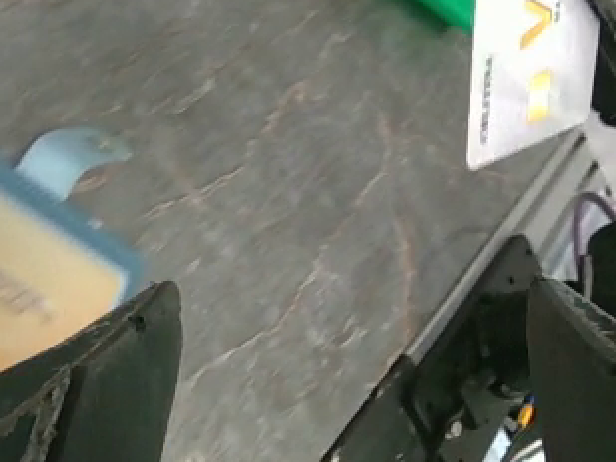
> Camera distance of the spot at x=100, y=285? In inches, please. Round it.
12 inches.
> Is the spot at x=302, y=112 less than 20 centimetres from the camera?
no
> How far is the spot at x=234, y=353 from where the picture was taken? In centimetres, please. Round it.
It's about 35 centimetres away.
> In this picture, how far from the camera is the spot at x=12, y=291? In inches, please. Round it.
That's 11 inches.
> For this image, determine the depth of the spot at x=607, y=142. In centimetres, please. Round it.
Depth: 72 centimetres.
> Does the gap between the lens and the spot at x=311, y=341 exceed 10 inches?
yes
